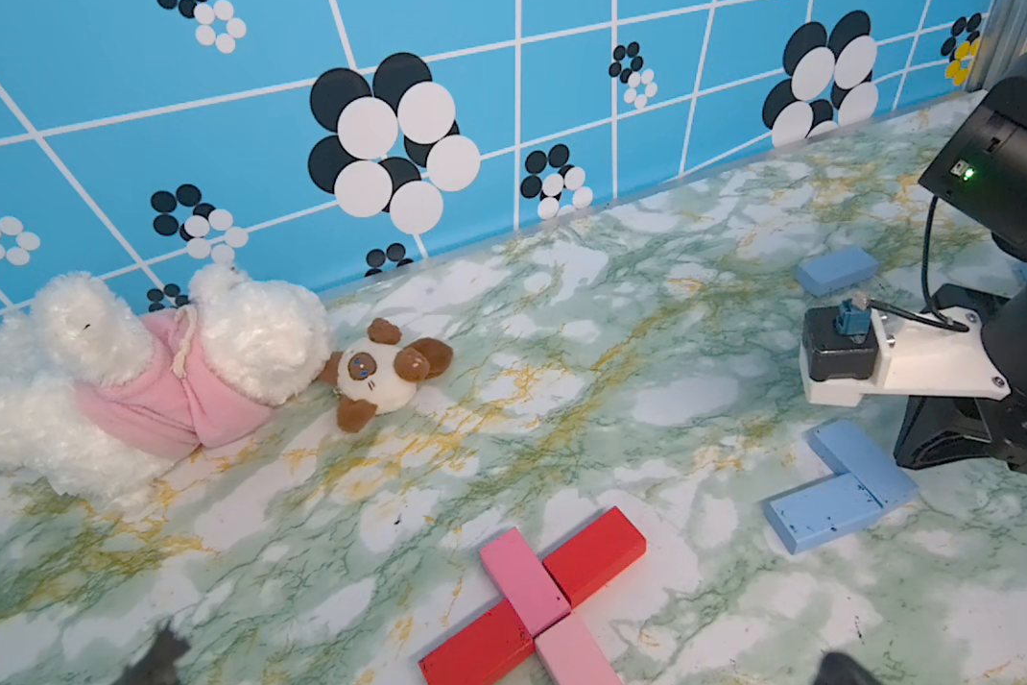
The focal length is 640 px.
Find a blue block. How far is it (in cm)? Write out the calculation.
Position in the image: (826, 273)
Opposite edges: (800, 282), (873, 258)
Span in the image = sqrt((873 - 800)^2 + (282 - 258)^2) = 77 px
Physical span: about 6.8 cm
Distance from the camera = focal length * physical span / span in the image = 640 * 6.8 / 77 = 56.5 cm
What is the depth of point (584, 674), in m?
0.35
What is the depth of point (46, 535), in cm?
46.8
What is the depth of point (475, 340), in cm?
57.1
